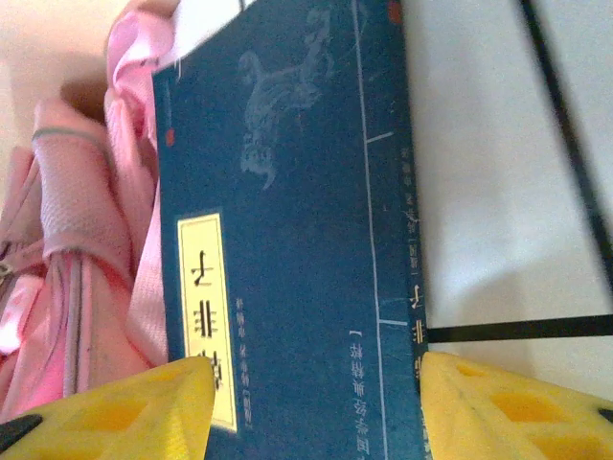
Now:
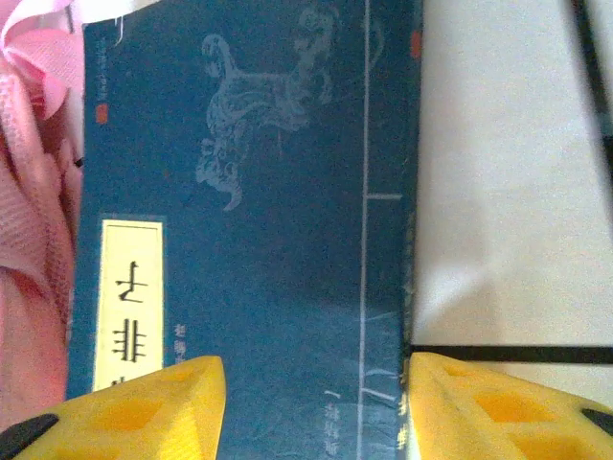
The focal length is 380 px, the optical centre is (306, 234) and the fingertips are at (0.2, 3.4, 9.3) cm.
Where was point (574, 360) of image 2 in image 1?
[595, 332]
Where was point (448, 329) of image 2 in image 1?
[472, 310]
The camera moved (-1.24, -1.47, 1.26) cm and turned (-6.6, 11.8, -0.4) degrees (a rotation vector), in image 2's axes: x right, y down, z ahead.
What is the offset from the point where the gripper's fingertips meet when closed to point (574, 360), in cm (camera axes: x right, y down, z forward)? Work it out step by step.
Same point in image 1: (595, 332)
Lens distortion: small
With the camera's turn undone = (595, 332) rotated by (6.6, -11.8, 0.4) degrees = (482, 279)
Disparity in x = 482 - 574 = -92 px
Pixels from centre = 482 - 306 = 176 px
Depth = (focal length * move right - pixels from centre * move ahead) / disparity = (380 * (-1.24) - 176 * 1.26) / (-92) = (-471.2 - 221.76) / (-92) = -692.96 / (-92) = 7.5 cm
Right of the camera = (x - centre x) * depth / focal length = (574 - 306) * 7.5 / 380 = 5.3 cm
Down from the camera = (y - centre y) * depth / focal length = (360 - 234) * 7.5 / 380 = 2.5 cm
From the fingertips = (right, down, depth) - fingertips = (5.3, 2.5, 7.5) - (0.2, 3.4, 9.3) = (5.1, -0.9, -1.8) cm
Would the fingertips close on that exact spot? no
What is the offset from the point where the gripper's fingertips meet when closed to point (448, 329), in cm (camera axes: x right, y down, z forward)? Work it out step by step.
Same point in image 1: (472, 310)
Lens distortion: small
With the camera's turn undone = (472, 310) rotated by (6.6, -11.8, 0.4) degrees = (383, 263)
Disparity in y = 263 - 329 = -66 px
Pixels from centre = 263 - 234 = 29 px
Depth = (focal length * move down - pixels from centre * move ahead) / disparity = (380 * (-1.47) - 29 * 1.26) / (-66) = (-558.6 - 36.54) / (-66) = -595.14 / (-66) = 9.0 cm
Right of the camera = (x - centre x) * depth / focal length = (448 - 306) * 9.0 / 380 = 3.4 cm
Down from the camera = (y - centre y) * depth / focal length = (329 - 234) * 9.0 / 380 = 2.2 cm
From the fingertips = (right, down, depth) - fingertips = (3.4, 2.2, 9.0) - (0.2, 3.4, 9.3) = (3.2, -1.2, -0.3) cm
Would the fingertips close on that exact spot? maybe
